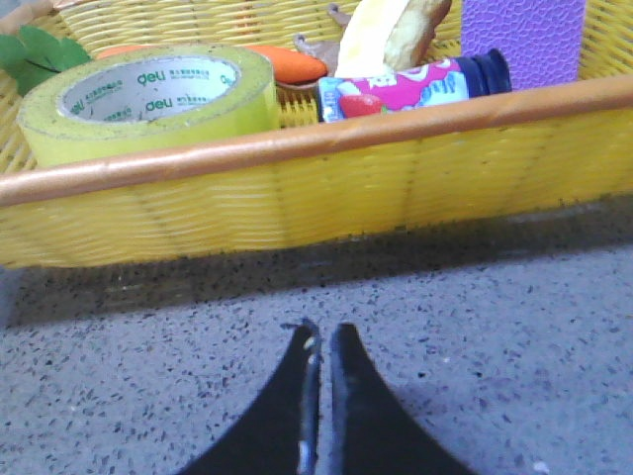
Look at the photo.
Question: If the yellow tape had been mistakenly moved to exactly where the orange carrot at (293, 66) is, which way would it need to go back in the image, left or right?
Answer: Left

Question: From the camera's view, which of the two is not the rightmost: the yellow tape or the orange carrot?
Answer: The yellow tape

